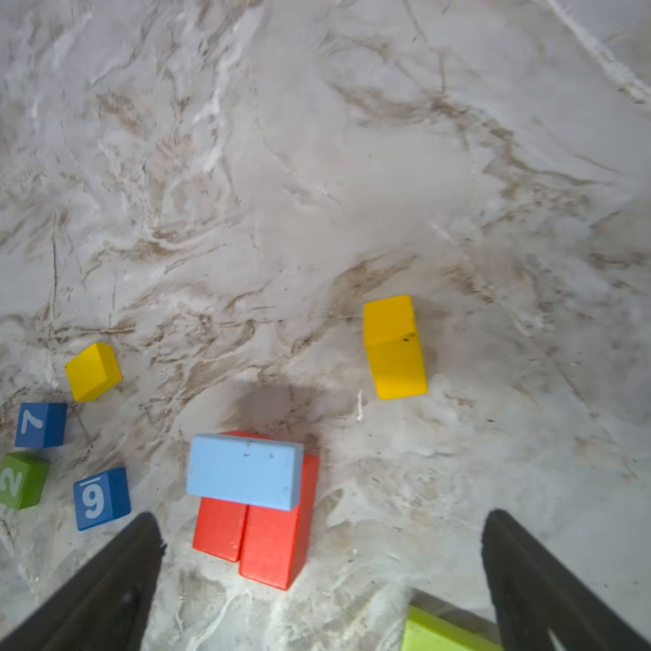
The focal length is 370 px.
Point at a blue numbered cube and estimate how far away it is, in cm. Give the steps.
Position in the image: (100, 493)
Opposite edges: (94, 476), (109, 520)
Size in pixels = sqrt((109 - 94)^2 + (520 - 476)^2) = 46 px
Physical size ≈ 2.9 cm
Distance = focal length * physical size / size in pixels = 370 * 2.9 / 46 = 23.3 cm
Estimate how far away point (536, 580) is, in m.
0.072
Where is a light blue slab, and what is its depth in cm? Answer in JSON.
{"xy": [245, 471], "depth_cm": 18.8}
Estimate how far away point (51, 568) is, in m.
0.260
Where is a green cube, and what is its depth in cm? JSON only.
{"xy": [24, 468], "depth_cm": 26.4}
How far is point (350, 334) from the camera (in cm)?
23.5
